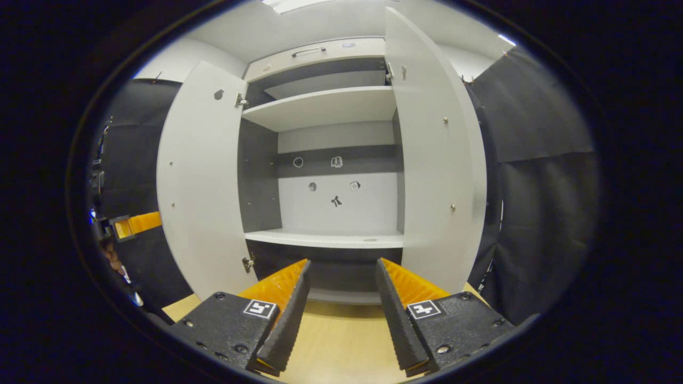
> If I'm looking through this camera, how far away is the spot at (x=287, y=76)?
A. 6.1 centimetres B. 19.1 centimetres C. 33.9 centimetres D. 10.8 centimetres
B
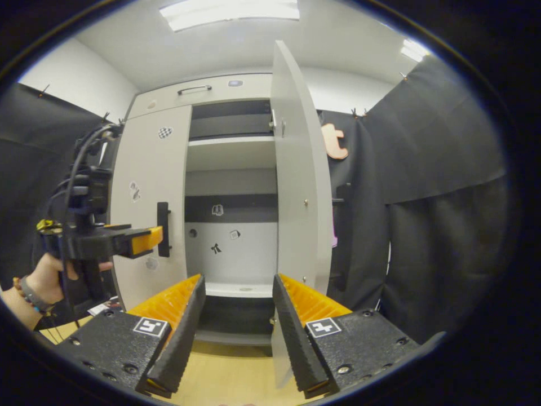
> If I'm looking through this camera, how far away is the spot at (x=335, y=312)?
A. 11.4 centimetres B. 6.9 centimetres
B
